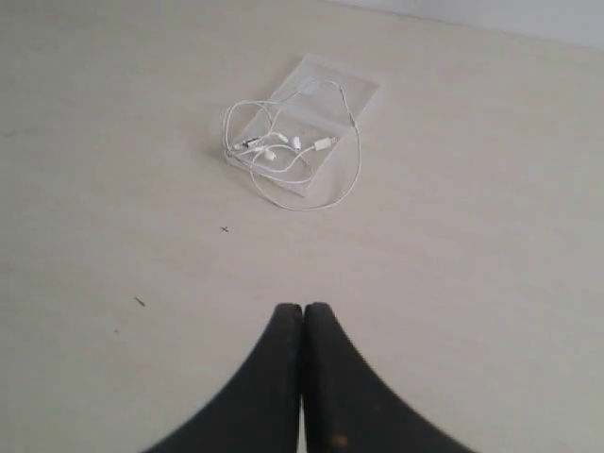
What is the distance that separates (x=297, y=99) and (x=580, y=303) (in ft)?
1.22

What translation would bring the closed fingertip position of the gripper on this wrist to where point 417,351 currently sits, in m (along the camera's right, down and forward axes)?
(0.099, 0.090, 0.281)

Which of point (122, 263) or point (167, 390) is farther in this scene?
point (122, 263)

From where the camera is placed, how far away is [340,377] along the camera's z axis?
82 millimetres

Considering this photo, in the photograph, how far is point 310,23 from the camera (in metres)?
0.66

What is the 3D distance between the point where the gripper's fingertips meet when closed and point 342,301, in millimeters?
319

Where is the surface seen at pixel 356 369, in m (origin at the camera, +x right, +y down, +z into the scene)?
(0.010, 0.029, 0.085)

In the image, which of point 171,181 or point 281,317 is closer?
point 281,317

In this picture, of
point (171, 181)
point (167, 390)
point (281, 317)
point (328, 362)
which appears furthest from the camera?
point (171, 181)

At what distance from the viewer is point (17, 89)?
63.9 centimetres

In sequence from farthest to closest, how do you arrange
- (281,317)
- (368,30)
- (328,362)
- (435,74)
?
(368,30)
(435,74)
(281,317)
(328,362)

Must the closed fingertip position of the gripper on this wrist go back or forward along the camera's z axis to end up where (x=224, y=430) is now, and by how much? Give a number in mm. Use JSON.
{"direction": "back", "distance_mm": 55}

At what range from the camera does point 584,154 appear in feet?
1.63

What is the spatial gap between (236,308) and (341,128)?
242 millimetres

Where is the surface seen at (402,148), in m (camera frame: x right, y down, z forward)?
(0.115, -0.067, 0.524)

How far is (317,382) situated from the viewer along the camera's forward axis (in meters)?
0.09

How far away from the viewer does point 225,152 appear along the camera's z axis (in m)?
0.54

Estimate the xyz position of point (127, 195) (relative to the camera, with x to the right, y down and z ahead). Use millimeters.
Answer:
(-193, -13, 523)

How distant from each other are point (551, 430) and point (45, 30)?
802 millimetres

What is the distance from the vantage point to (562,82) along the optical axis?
1.820 feet

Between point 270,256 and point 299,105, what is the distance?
208 mm

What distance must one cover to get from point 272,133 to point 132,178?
0.554ft

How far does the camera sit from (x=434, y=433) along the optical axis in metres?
0.07

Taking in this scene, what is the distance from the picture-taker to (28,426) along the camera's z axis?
0.40 m

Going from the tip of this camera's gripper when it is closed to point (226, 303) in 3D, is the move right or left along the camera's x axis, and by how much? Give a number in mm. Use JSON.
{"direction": "left", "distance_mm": 71}

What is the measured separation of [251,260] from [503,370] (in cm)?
24.4

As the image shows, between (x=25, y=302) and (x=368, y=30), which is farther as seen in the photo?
(x=368, y=30)
